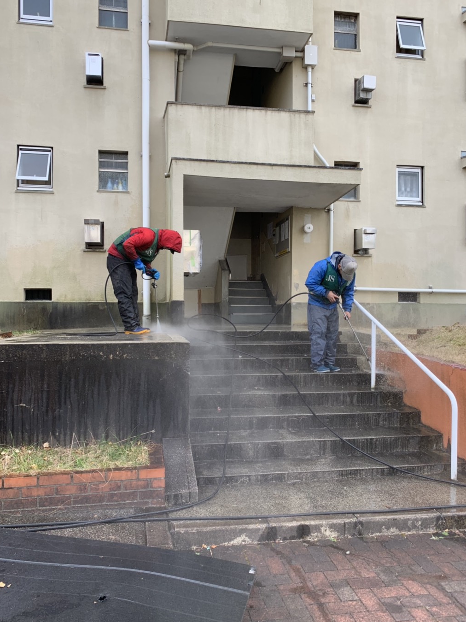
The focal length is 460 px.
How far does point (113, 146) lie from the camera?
859 centimetres

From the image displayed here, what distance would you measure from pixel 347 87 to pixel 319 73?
62 cm

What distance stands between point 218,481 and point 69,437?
132 centimetres

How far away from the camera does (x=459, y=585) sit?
2.79m

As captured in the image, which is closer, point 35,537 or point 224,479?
point 35,537

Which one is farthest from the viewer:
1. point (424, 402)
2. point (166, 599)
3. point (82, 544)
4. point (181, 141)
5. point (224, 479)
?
point (181, 141)

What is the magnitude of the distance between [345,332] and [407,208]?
3.88 m

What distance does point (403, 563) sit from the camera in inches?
120

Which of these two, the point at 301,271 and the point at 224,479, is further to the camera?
the point at 301,271

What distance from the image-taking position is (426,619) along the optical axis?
248 cm

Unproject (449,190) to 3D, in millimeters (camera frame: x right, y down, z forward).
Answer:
(4501, -2499, 9667)

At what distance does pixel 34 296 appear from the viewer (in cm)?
846

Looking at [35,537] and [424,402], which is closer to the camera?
[35,537]

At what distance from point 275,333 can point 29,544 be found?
15.6ft

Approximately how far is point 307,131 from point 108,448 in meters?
6.61

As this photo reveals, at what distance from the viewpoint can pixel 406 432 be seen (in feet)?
16.4

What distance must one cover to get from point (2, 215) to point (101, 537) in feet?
22.7

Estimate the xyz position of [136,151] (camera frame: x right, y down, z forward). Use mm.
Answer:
(-1816, -2981, 8637)

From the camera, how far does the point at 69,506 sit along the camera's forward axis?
3434mm

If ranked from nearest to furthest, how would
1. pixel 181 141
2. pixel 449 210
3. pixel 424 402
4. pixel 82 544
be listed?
pixel 82 544 < pixel 424 402 < pixel 181 141 < pixel 449 210

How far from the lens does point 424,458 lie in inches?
183

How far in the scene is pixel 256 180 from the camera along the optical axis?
297 inches

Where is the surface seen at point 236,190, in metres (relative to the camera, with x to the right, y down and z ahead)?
(0.07, -2.12, 8.15)
